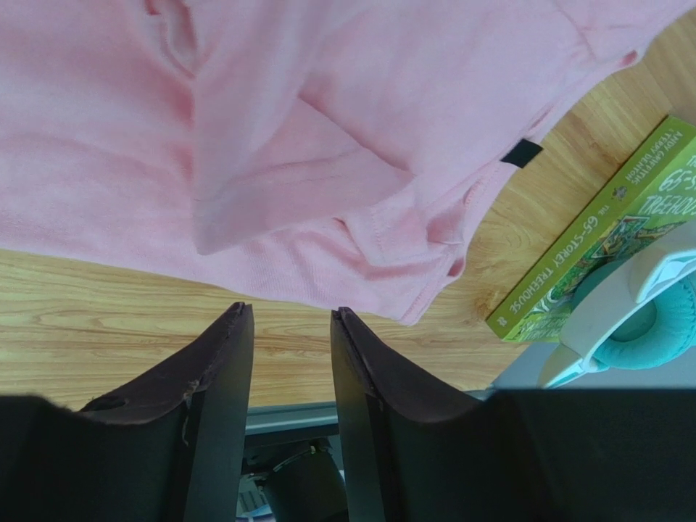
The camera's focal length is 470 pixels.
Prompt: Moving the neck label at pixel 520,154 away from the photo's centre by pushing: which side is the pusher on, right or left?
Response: left

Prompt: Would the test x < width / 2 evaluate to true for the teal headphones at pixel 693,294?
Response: no

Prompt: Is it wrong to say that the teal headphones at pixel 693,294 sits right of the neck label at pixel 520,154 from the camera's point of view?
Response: no

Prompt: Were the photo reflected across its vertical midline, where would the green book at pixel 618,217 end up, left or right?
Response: left

